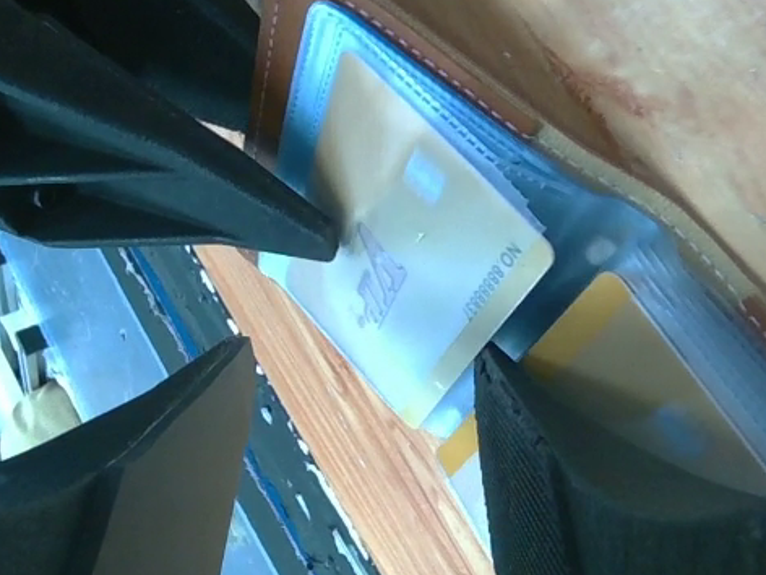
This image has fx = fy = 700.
Along the approach axis only, how far from the fingertips to the yellow-gold credit card at <440, 260>?
0.6 cm.
How far into the scene is the card holder at <617, 224>, counting from the camera?
10.7 cm.
Relative to the gripper, how far over to the left or right is the yellow-gold credit card at <440, 260>?
1.7 cm to the right.
is the card holder at <617, 224> on the gripper's right side
Write 1 for yes and 0 for no.
1
